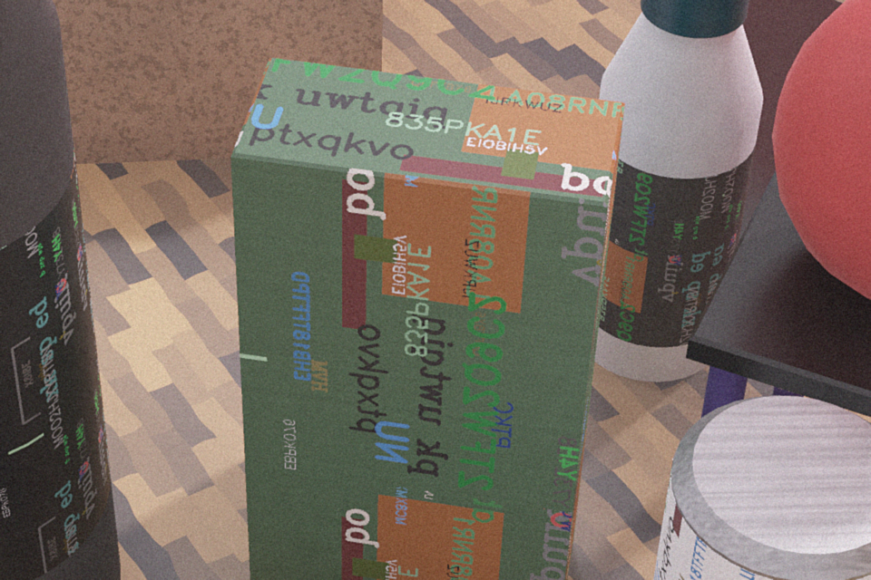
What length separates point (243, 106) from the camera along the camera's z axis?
69.9 centimetres

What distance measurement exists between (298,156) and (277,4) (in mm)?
221

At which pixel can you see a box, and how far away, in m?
(416, 322), 0.486 m

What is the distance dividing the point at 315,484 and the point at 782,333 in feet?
0.433

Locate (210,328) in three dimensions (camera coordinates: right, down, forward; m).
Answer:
(-0.072, 0.012, 0.650)

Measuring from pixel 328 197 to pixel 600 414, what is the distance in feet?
0.617

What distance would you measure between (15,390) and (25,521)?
4.5cm

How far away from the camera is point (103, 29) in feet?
2.205

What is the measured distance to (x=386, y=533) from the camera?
21.25 inches

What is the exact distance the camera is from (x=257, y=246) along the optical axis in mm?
479

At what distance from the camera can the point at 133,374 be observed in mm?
633

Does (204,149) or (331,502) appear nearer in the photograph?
(331,502)

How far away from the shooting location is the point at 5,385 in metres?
0.475

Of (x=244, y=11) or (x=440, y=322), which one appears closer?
(x=440, y=322)

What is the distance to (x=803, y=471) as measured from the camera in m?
0.429

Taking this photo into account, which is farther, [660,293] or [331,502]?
[660,293]

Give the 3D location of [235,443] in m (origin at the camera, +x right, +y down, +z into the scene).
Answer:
(-0.060, 0.046, 0.613)

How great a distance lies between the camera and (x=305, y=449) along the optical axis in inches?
20.59
